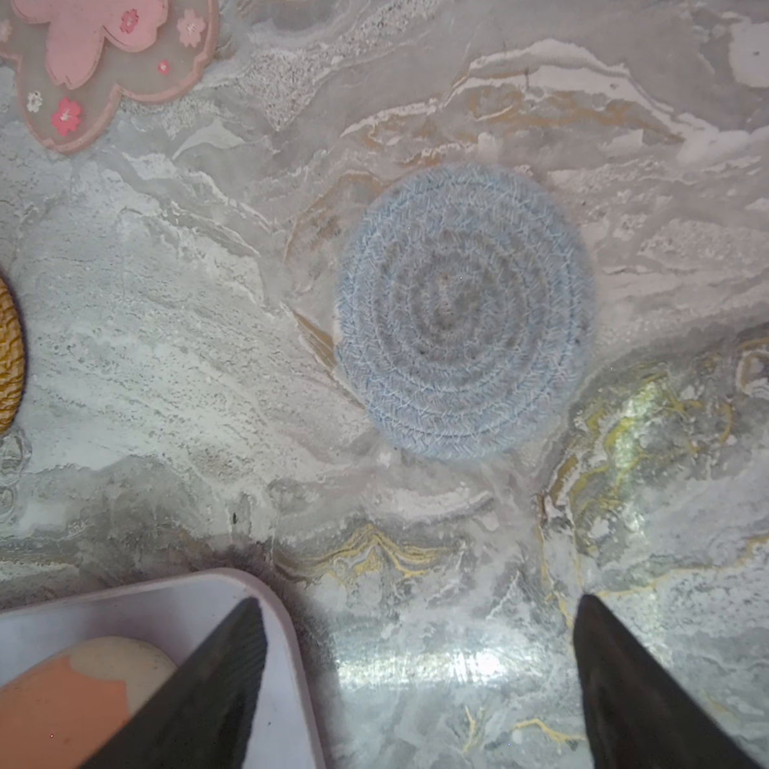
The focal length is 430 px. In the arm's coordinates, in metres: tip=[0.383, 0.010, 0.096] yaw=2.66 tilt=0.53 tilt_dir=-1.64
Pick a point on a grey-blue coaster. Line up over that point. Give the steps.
Grey-blue coaster: pixel (466, 311)
Spot straight below the gripper: (462, 515)
Error right in the image ≈ 0.002 m
Error up in the image ≈ 0.077 m
Image right, in the arm's axes = (cos(yaw), sin(yaw)) = (cos(2.66), sin(2.66)) = (-0.886, 0.463)
Image up, in the arm's axes = (-sin(yaw), cos(yaw)) = (-0.463, -0.886)
Move = error right × image right + error up × image up = 0.002 × (-0.886, 0.463) + 0.077 × (-0.463, -0.886) = (-0.037, -0.067) m
Target = tip + move = (0.383, 0.010) + (-0.037, -0.067) = (0.346, -0.057) m
Length of the move = √((-0.037)² + (-0.067)²) = 0.077 m
Lined up before moving (within 0.02 m)? 0.077 ≥ 0.02, so no
